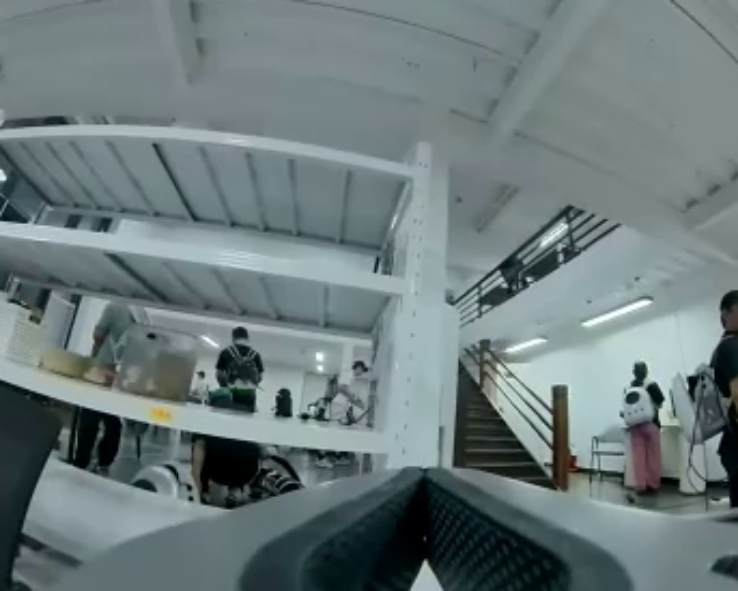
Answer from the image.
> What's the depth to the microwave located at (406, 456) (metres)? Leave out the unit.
Not in the image
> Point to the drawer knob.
Not found
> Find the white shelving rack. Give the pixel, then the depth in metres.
(194, 282), 1.08 m
